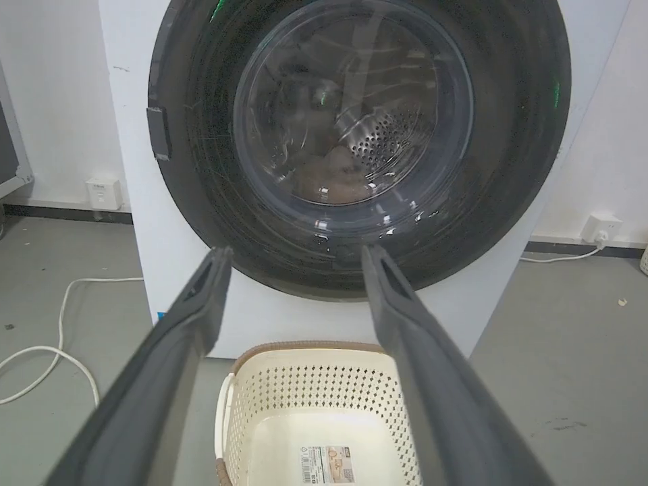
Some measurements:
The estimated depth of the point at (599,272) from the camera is 1.14 metres.
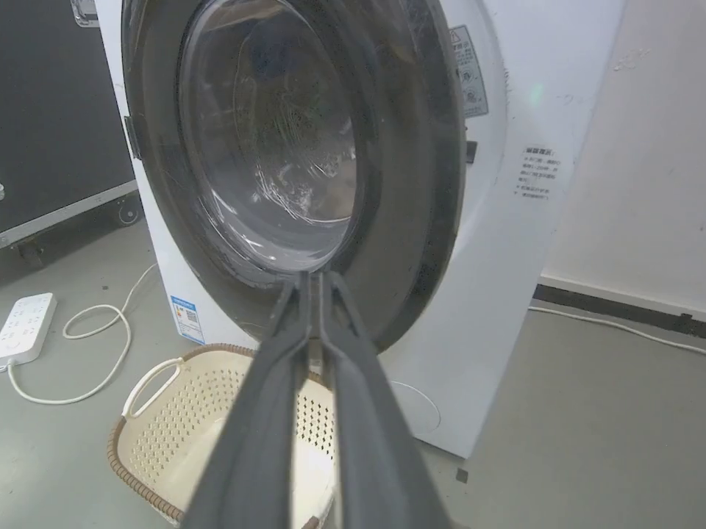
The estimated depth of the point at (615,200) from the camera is 0.81 metres.
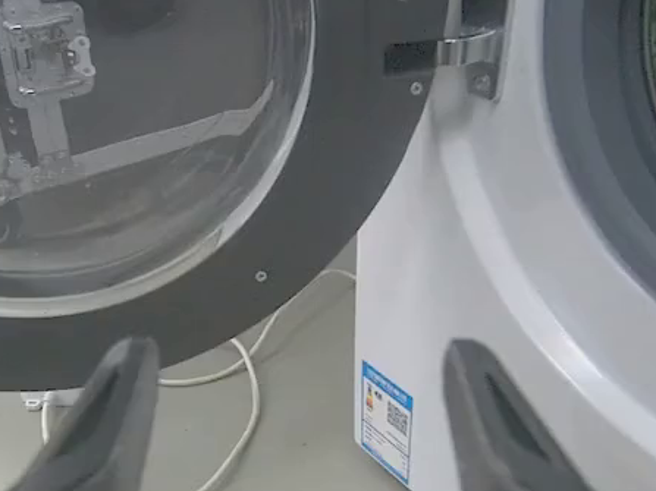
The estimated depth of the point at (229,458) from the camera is 0.74 metres.
